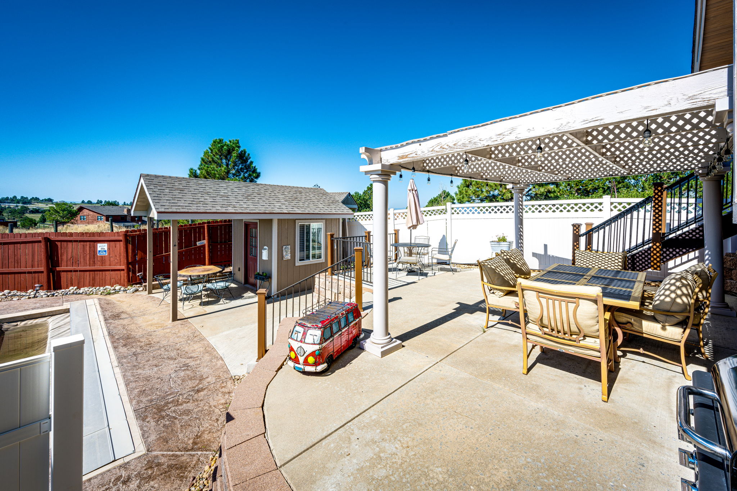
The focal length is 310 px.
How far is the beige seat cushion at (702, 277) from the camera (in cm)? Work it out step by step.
Edge pixels: (691, 265), (709, 297)
True size ≈ 38.4 cm
Size in pixels = √((709 − 691)² + (297 − 265)²) = 37 px
Distance = focal length × true size ÷ size in pixels = 310 × 38.4 ÷ 37 = 321.7 cm
